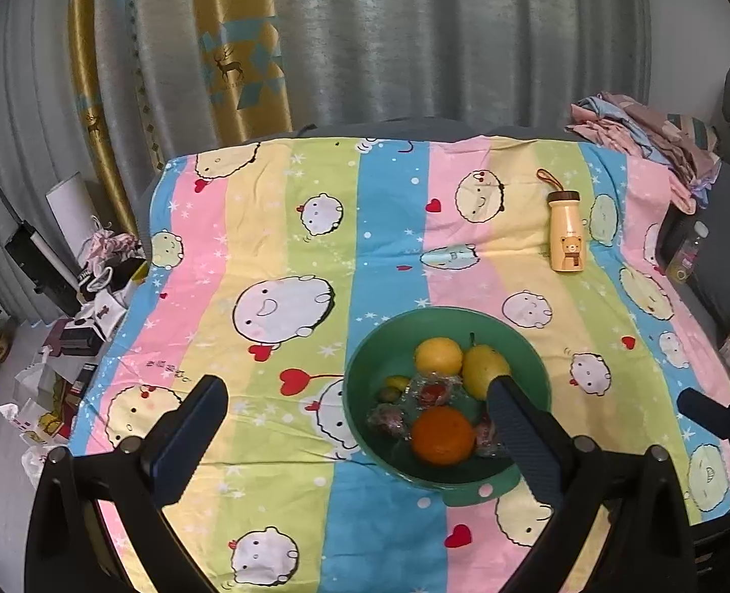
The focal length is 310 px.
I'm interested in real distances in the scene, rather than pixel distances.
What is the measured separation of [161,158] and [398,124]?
77.6 centimetres

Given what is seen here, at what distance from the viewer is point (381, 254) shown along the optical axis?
55.9 cm

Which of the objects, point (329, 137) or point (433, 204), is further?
point (329, 137)

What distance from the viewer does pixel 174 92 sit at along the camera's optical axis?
66.3 cm

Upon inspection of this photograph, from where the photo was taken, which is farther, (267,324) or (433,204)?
(433,204)

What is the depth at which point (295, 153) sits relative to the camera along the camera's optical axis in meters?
0.508

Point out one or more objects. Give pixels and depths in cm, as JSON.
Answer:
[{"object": "green bowl", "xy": [360, 394], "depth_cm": 31.6}, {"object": "striped cloth", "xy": [269, 242], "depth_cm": 55.0}]

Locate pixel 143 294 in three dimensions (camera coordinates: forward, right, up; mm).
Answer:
(491, -430, 1)

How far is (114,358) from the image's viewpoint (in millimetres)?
392

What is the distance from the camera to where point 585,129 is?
20.53 inches

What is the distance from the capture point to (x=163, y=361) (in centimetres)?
40.5

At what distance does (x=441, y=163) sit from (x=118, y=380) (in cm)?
65.4

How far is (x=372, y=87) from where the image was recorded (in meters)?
0.747

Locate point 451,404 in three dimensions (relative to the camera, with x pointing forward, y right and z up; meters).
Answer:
(0.328, 0.098, -0.122)

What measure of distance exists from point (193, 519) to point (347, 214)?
20.26 inches

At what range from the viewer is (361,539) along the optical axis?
234 millimetres

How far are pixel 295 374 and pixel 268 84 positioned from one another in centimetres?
81.4
